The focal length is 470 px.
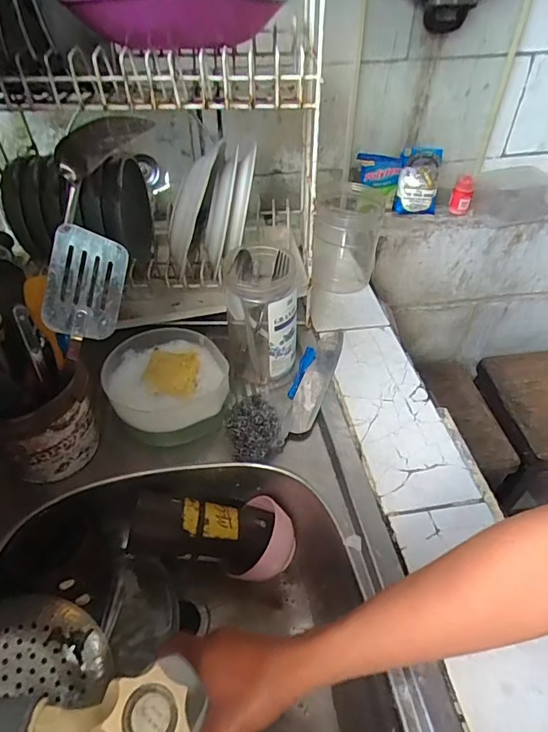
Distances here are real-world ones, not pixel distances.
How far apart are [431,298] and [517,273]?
0.203 m

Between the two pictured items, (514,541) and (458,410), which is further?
(458,410)

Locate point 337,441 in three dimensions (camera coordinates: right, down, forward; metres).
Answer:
(0.078, 0.093, 0.581)

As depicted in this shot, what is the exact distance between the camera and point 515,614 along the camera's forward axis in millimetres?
326

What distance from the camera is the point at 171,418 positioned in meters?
0.545

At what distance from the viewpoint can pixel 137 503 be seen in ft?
1.795

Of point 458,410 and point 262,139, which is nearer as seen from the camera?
point 262,139

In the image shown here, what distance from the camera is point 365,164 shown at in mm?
968

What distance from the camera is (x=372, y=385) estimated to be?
649 mm

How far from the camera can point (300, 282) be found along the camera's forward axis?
78.2cm

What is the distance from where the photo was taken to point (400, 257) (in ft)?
3.384

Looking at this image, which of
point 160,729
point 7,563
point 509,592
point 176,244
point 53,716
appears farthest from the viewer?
point 176,244

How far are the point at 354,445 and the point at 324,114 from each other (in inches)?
26.73

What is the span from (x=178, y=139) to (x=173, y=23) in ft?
1.585

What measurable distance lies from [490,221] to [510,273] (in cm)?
16.5

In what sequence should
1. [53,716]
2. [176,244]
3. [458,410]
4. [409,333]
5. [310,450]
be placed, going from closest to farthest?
[53,716]
[310,450]
[176,244]
[458,410]
[409,333]

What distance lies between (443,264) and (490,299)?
0.180 meters

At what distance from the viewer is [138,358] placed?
2.066 feet

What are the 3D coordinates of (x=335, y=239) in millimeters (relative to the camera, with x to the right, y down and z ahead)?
(96, -197, 744)

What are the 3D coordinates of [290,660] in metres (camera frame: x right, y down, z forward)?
(0.013, 0.226, 0.364)

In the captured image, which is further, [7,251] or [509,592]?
[7,251]

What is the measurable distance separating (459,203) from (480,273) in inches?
7.22

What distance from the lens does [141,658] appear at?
1.580 feet
